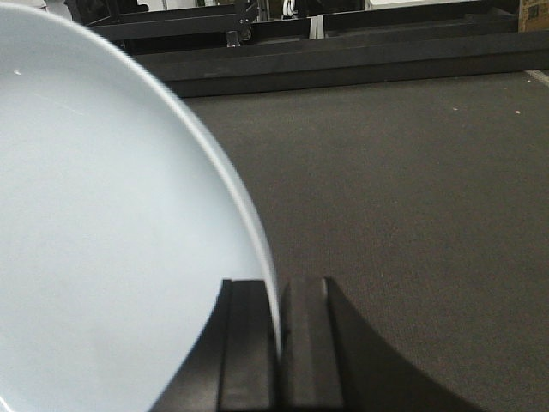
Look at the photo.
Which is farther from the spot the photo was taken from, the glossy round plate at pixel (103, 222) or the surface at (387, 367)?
The glossy round plate at pixel (103, 222) is deeper.
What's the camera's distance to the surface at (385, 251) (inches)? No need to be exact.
Close to 18 inches.
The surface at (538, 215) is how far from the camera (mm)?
Roughly 476 millimeters.
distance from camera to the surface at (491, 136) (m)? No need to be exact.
Roughly 0.65 meters.
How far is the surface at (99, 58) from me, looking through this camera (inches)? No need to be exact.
Approximately 5 inches.
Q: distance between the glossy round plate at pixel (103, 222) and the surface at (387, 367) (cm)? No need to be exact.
Close to 10 centimeters.
